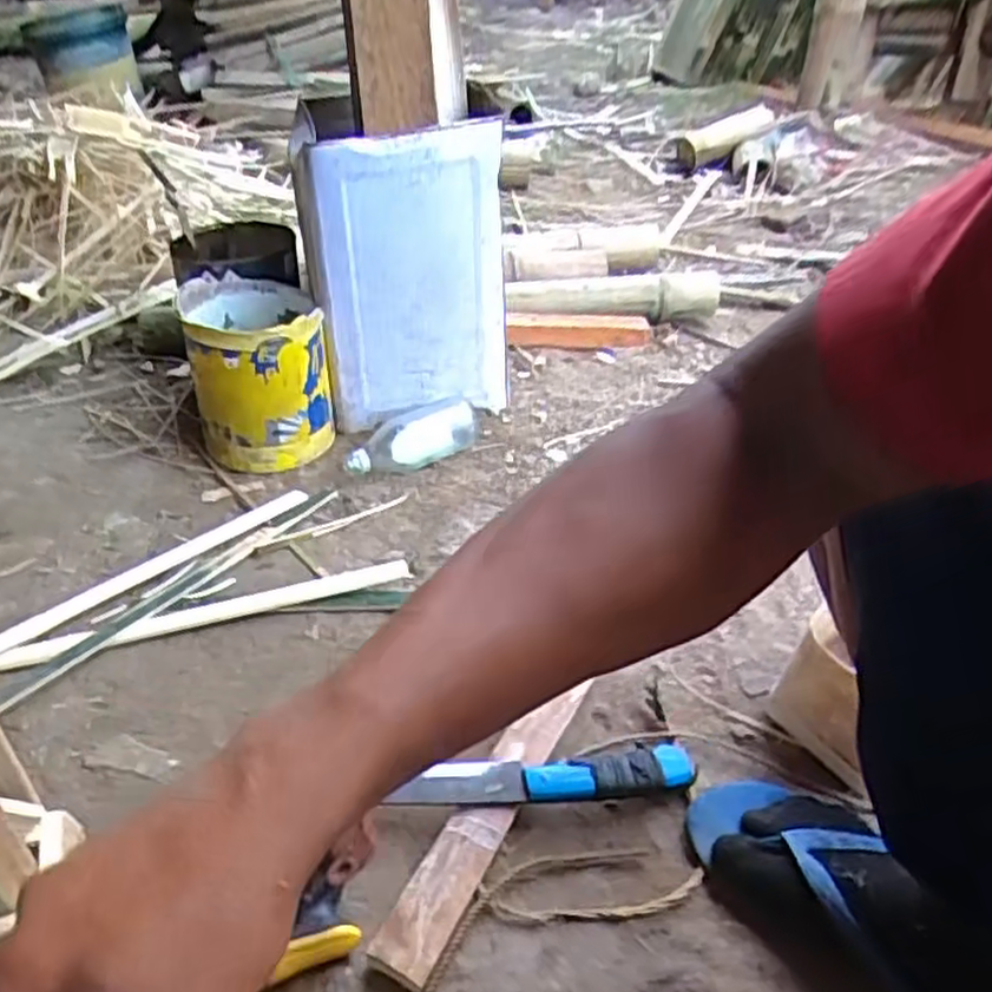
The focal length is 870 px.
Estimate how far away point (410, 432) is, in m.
1.034
